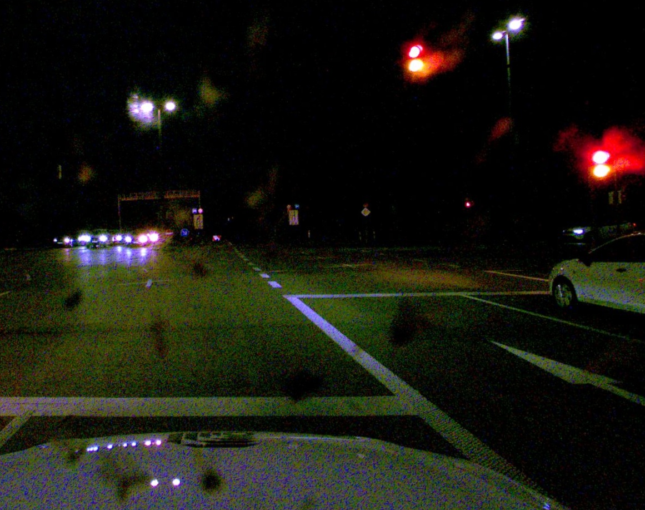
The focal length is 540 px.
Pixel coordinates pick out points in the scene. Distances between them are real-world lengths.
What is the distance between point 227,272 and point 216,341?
11.9m

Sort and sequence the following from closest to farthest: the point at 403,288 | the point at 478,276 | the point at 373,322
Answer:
1. the point at 373,322
2. the point at 403,288
3. the point at 478,276

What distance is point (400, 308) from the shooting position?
10.6m

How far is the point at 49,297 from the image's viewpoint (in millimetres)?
11501

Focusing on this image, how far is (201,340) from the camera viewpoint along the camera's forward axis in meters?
7.24

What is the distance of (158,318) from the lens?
347 inches

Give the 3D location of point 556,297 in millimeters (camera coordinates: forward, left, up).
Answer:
(10798, -4033, -720)

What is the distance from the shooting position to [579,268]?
1027cm

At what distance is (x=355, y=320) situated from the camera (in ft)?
30.3

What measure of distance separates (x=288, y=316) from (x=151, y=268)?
42.8 ft

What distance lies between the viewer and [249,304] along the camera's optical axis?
10.8m

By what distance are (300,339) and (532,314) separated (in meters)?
4.50

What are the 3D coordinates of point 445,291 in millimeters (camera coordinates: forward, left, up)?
(13309, -2698, -806)

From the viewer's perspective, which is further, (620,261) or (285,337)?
(620,261)

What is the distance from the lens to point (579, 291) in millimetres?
10290

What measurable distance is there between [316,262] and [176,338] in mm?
16933

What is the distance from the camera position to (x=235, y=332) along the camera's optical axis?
7.89 metres

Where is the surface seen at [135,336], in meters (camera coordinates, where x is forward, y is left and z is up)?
(7.40, 2.65, -1.17)

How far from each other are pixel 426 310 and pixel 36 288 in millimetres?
10000

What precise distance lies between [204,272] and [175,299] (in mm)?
7642

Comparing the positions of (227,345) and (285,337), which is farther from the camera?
(285,337)

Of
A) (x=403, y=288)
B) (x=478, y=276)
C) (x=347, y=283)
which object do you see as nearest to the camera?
(x=403, y=288)

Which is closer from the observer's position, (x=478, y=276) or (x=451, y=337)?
(x=451, y=337)
